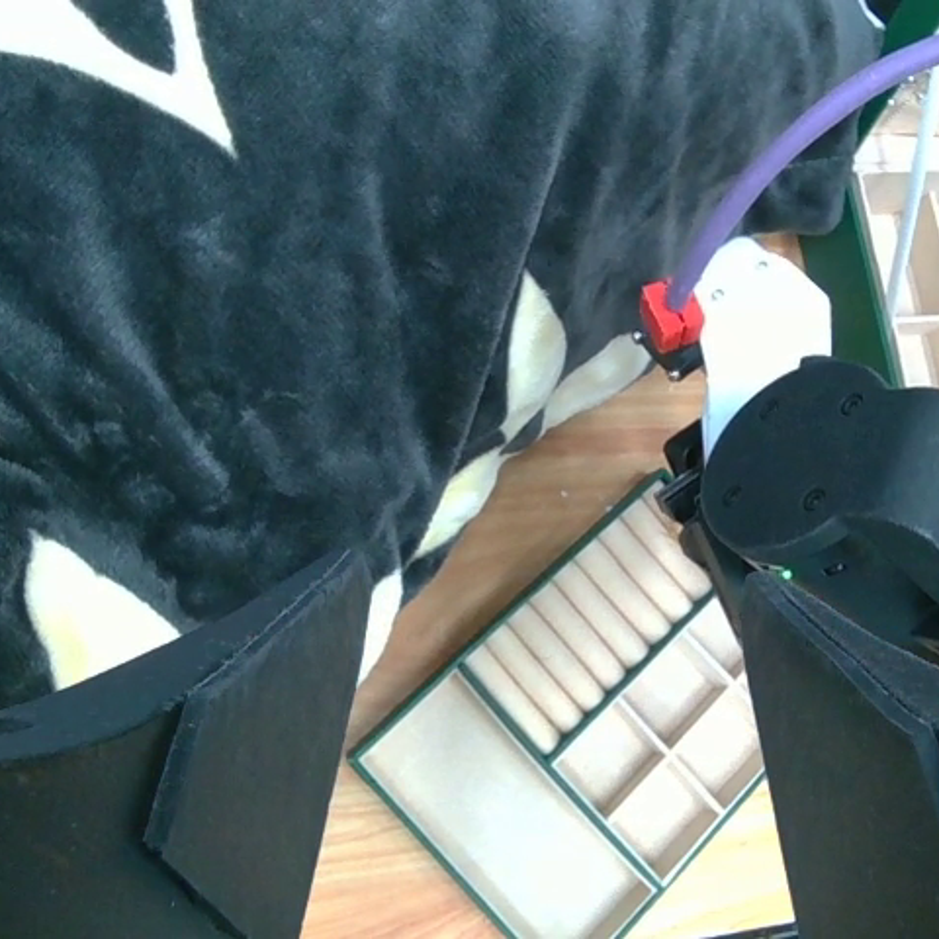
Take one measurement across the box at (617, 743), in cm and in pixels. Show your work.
Physical size ≈ 15.5 cm
Endpoints: (501, 617), (707, 839)
Size in the image = √((707 − 501)² + (839 − 617)²) = 303 px
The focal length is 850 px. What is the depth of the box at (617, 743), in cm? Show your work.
Distance = focal length × physical size / size in the image = 850 × 15.5 / 303 = 43.5 cm
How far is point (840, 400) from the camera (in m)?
0.210
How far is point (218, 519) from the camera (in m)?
0.251
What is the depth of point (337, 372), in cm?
25.8
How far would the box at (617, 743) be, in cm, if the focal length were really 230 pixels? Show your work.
Distance = focal length × physical size / size in the image = 230 × 15.5 / 303 = 11.8 cm
